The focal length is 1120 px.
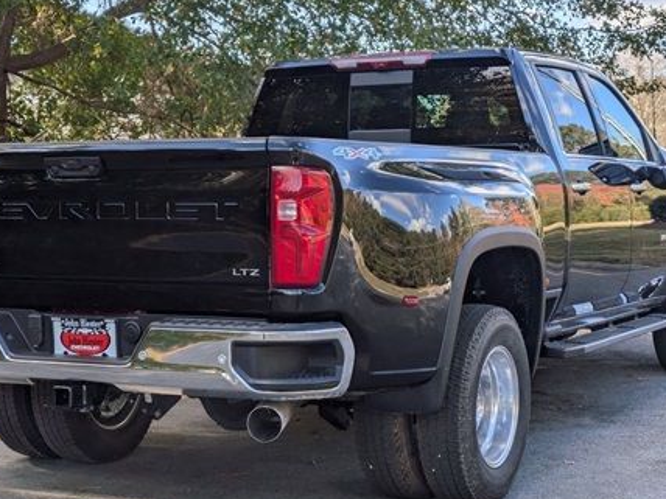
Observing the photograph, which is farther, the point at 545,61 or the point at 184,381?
the point at 545,61

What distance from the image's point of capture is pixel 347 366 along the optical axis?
13.7 feet

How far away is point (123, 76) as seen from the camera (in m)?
11.7

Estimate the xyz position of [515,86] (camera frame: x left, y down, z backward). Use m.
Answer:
(-0.99, -0.89, -6.18)

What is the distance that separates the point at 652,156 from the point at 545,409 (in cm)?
193

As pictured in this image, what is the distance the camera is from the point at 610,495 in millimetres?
5267

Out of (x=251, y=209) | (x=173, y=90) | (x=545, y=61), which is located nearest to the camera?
(x=251, y=209)

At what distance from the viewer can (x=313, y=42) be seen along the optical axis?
11.1 m

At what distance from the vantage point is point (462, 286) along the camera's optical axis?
4.85m

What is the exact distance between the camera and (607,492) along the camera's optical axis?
17.4 ft

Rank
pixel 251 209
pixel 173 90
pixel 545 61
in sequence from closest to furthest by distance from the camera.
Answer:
pixel 251 209 < pixel 545 61 < pixel 173 90

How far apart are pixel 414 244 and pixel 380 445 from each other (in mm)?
955

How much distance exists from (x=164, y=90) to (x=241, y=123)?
3.47 feet

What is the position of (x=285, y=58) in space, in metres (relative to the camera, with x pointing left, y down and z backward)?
(0.46, -1.85, -10.87)

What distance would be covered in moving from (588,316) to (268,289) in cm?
303

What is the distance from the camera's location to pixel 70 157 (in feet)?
14.7

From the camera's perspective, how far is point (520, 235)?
536cm

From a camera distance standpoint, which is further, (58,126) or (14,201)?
(58,126)

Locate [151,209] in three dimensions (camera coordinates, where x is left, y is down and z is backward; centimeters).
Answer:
(71, -16, -436)

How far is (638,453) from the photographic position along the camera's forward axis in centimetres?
604

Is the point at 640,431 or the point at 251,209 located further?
the point at 640,431

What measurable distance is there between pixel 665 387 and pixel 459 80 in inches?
115

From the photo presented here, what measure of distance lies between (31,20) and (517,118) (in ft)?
23.7
